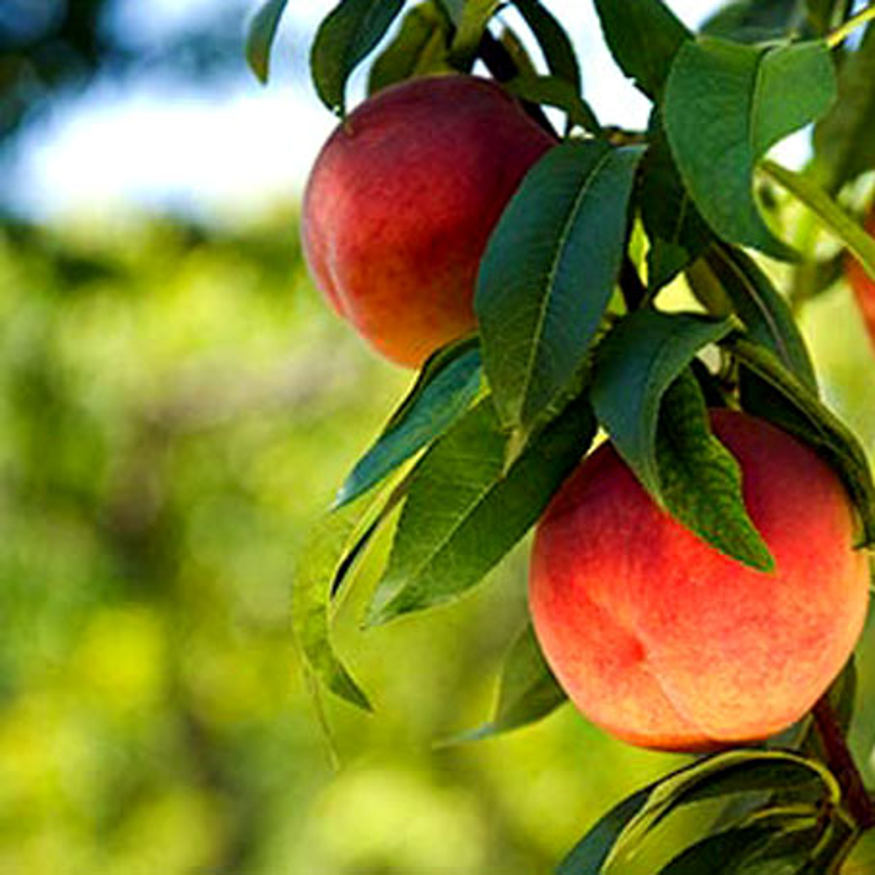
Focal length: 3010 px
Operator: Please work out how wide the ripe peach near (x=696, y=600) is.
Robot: 7.3 centimetres
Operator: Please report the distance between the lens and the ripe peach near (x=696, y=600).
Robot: 64.3 centimetres
